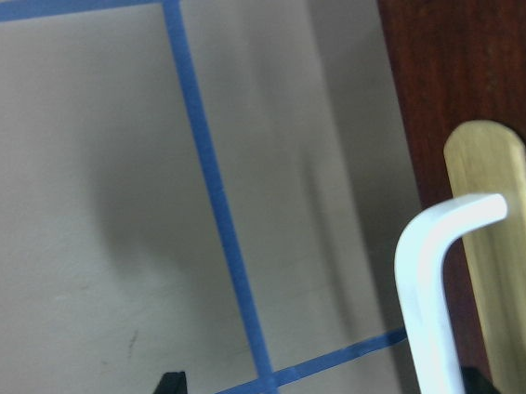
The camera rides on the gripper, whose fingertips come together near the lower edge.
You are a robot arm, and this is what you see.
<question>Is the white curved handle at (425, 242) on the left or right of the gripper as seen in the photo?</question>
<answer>Right, judging by the image.</answer>
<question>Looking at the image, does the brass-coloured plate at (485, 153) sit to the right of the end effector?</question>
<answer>Yes.</answer>
